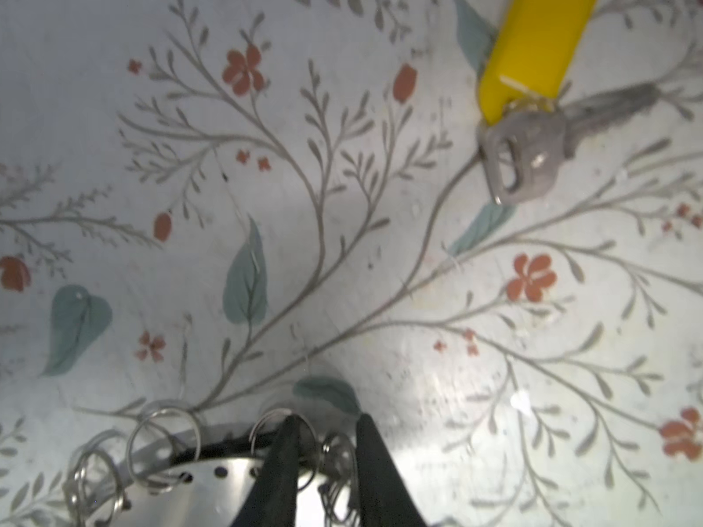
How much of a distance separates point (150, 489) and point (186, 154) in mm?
109

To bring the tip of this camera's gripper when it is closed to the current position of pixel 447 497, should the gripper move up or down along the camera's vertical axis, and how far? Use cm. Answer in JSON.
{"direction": "down", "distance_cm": 2.6}

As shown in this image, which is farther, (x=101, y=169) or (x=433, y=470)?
(x=433, y=470)

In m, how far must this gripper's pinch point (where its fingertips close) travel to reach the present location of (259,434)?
0.024

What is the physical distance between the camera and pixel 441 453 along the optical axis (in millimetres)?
105

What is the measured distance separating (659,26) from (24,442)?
238mm

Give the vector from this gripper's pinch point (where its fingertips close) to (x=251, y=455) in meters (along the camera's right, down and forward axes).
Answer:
(-0.025, 0.011, 0.005)

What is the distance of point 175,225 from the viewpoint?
0.089 metres

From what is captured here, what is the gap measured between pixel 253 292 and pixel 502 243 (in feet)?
0.264

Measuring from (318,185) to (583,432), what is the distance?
118 millimetres

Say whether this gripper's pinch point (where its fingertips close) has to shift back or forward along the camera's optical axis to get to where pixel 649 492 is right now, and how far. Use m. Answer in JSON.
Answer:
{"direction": "forward", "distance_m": 0.019}

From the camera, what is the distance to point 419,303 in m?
0.098

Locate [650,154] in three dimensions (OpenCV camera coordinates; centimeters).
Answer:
(8.9, -3.1, 9.8)

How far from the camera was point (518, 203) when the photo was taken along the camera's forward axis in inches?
3.79

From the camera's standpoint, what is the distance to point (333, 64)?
0.087 meters

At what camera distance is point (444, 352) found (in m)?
0.101

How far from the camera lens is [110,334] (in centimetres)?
9.2

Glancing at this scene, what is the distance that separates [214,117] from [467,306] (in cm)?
9.7

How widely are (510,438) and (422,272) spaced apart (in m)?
0.062

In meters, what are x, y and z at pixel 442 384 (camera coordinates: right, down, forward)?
(0.030, 0.038, 0.102)

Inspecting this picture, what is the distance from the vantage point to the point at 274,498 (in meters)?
0.062

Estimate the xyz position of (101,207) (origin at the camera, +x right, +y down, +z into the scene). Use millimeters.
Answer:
(-80, -17, 87)

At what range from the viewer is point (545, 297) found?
0.331 feet
